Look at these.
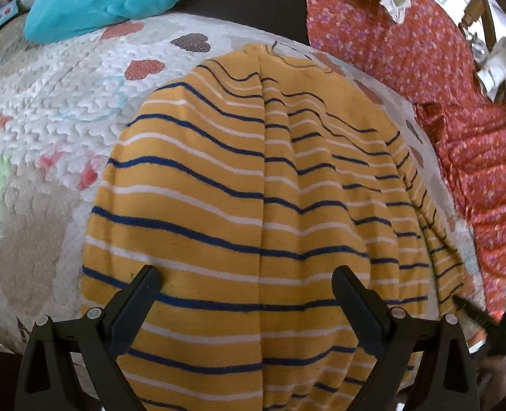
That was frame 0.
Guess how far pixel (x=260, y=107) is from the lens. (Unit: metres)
0.20 meters
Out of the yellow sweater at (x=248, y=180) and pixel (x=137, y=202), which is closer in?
pixel (x=137, y=202)
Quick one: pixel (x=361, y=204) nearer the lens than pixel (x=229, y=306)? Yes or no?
no
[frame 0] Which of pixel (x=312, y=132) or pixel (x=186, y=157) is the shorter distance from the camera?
pixel (x=186, y=157)
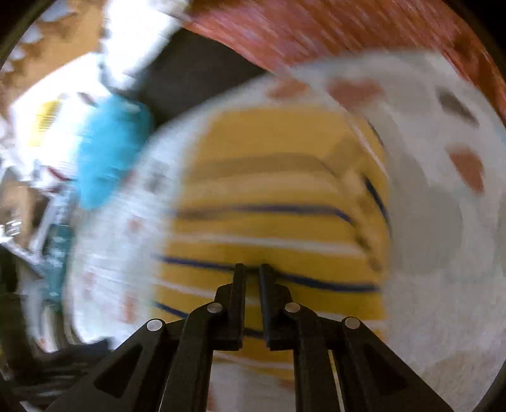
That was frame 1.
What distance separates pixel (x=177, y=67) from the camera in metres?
0.33 meters
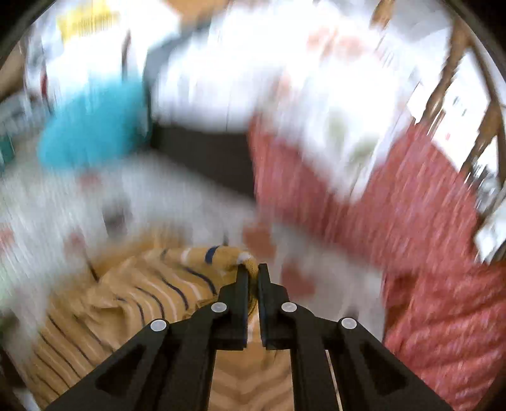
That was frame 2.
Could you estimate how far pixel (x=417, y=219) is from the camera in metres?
0.30 meters
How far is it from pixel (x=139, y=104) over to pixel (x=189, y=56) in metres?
0.17 meters
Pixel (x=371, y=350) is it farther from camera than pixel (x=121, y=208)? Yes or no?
no
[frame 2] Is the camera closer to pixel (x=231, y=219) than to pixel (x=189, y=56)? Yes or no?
no
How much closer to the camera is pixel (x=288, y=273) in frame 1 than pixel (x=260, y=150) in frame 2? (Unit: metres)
0.23 meters
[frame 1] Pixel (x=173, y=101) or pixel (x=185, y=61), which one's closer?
pixel (x=185, y=61)
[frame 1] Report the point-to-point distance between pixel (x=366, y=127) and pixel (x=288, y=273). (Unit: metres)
0.18 meters
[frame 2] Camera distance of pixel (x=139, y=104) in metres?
0.31 meters
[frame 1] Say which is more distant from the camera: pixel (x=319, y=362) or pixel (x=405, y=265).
pixel (x=405, y=265)
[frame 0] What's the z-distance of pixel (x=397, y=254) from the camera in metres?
0.19 meters
